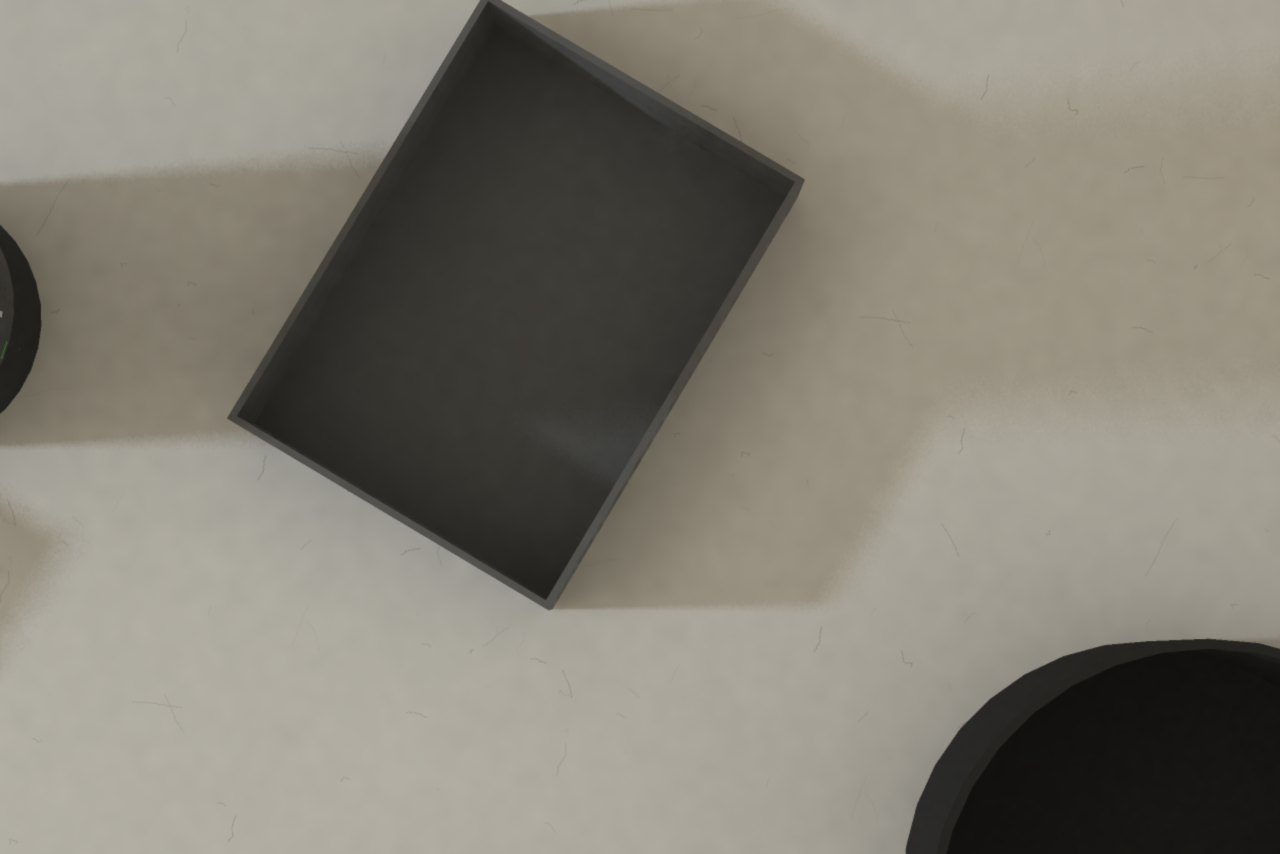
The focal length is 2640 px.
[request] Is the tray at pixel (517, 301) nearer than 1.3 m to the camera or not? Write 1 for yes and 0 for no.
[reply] 1
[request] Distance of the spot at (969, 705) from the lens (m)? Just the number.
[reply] 0.882
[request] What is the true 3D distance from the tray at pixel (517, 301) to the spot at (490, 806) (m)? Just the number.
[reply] 0.169
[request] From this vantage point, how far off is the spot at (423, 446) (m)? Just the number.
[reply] 0.884
